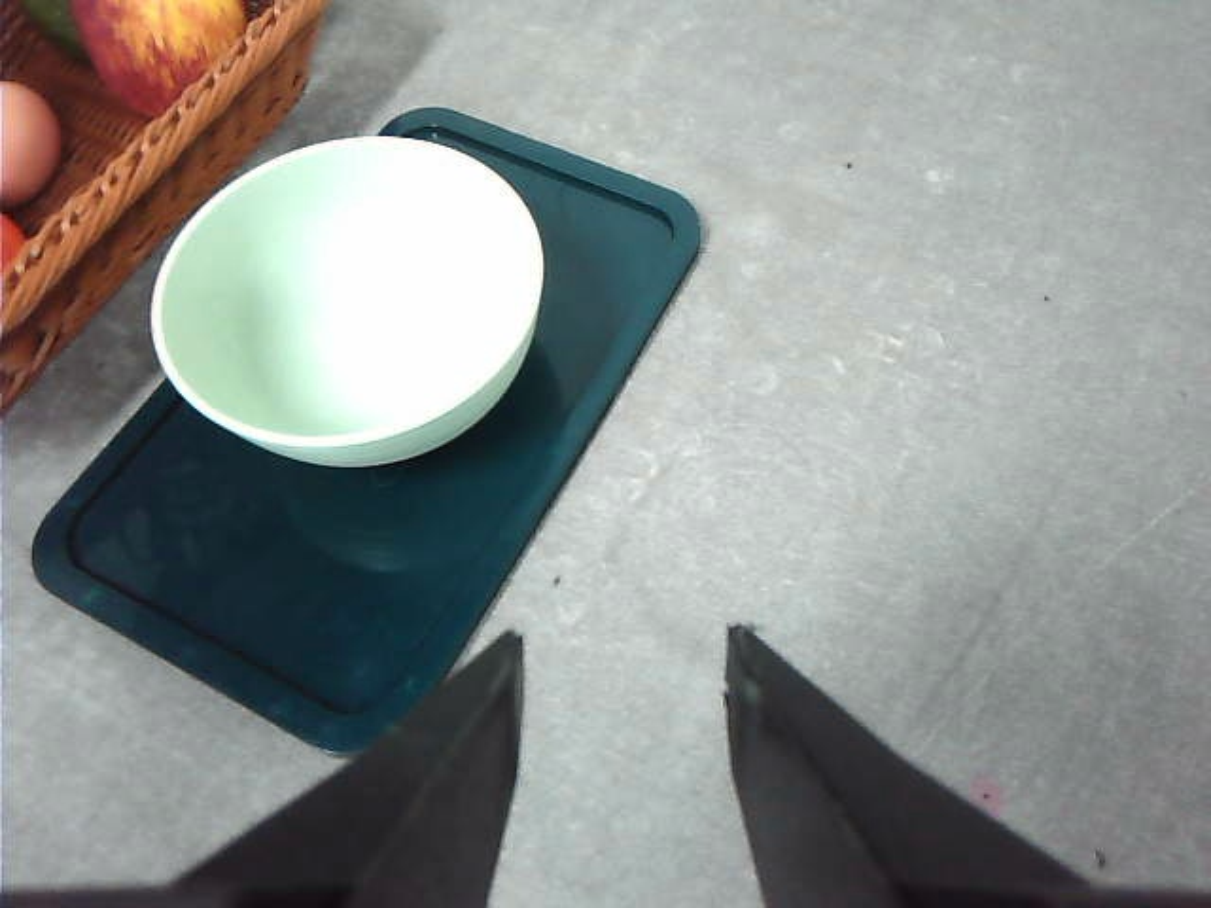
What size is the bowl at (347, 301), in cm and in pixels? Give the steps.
Actual span ≈ 13.3 cm
Edge pixels: (152, 301), (538, 301)
Span in pixels = 538 - 152 = 386 px
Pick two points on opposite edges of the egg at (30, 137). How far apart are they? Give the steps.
Actual span ≈ 4.8 cm
Edge pixels: (30, 89), (30, 199)
Span in pixels = 199 - 89 = 110 px
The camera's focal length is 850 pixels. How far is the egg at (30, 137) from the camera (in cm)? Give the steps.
Depth = focal length × actual span / span in pixels = 850 × 4.8 / 110 = 37.1 cm
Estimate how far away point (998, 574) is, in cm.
31.1
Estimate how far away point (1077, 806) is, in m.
0.275
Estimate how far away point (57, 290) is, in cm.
33.4
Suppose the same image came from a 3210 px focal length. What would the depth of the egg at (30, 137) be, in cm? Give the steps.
Depth = focal length × actual span / span in pixels = 3210 × 4.8 / 110 = 140.1 cm
